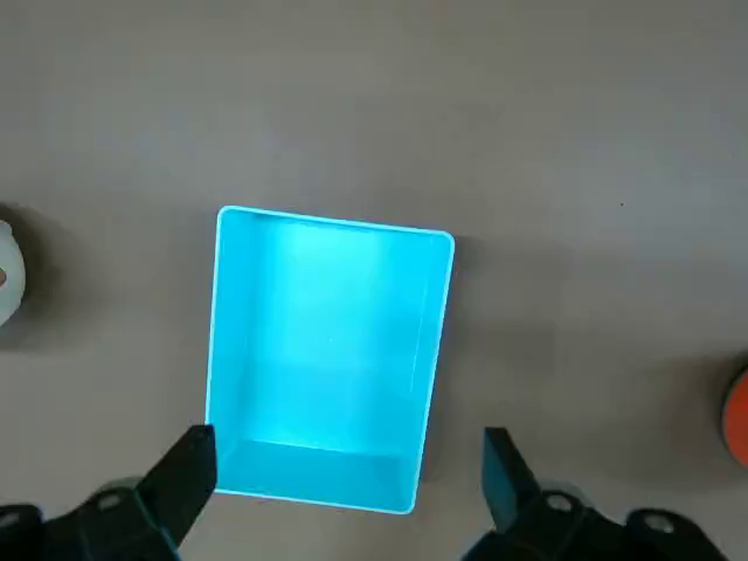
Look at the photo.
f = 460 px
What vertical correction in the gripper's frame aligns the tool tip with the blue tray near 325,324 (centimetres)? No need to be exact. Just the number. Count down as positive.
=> 5
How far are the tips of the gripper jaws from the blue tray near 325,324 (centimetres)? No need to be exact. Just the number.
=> 42
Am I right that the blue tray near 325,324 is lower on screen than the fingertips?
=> no
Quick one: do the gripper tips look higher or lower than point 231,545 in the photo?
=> higher
